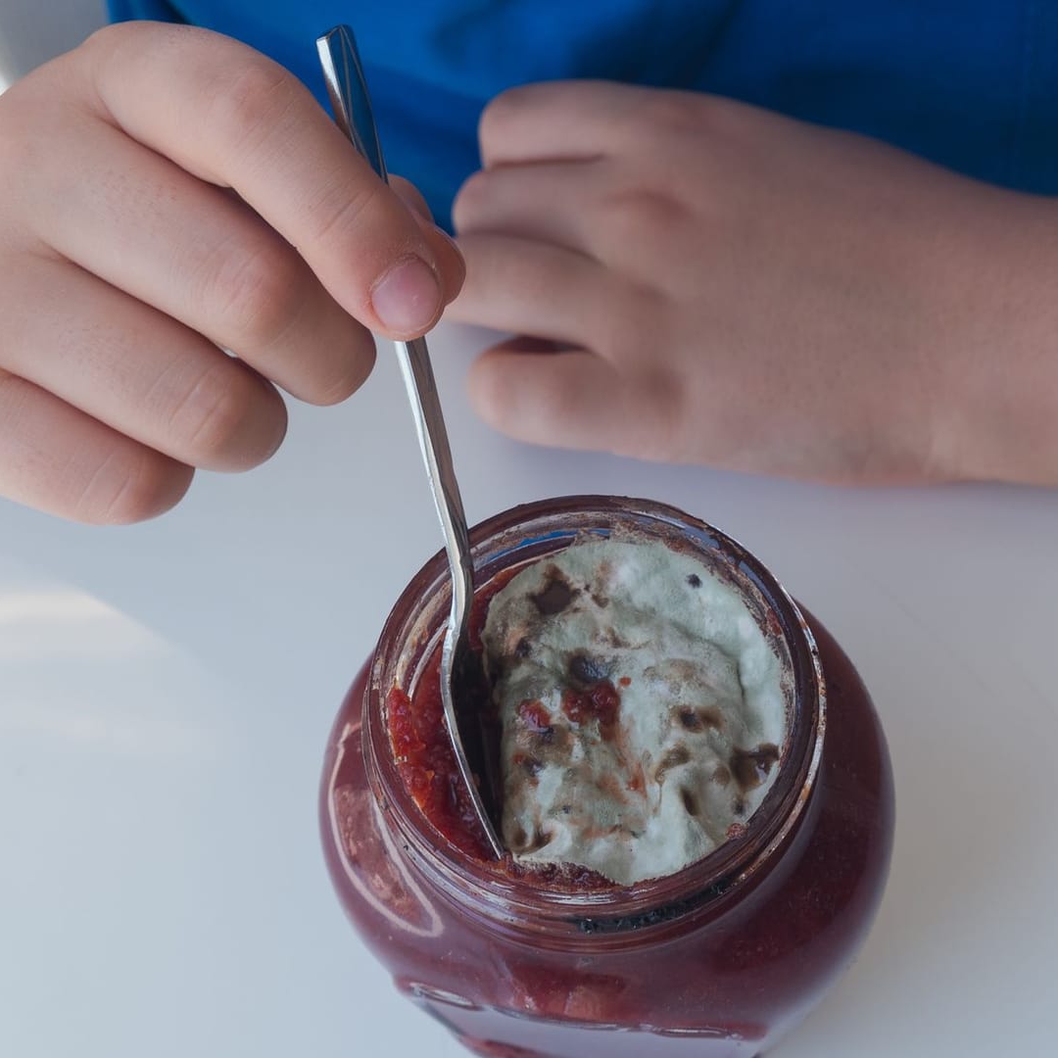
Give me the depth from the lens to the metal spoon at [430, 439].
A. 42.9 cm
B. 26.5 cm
B
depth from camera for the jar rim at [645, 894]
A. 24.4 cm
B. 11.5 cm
A
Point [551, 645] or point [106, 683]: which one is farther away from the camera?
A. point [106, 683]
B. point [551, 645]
A
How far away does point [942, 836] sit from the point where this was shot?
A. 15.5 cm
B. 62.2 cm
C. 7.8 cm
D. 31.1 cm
D
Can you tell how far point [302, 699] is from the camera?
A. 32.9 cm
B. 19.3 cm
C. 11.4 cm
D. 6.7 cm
A
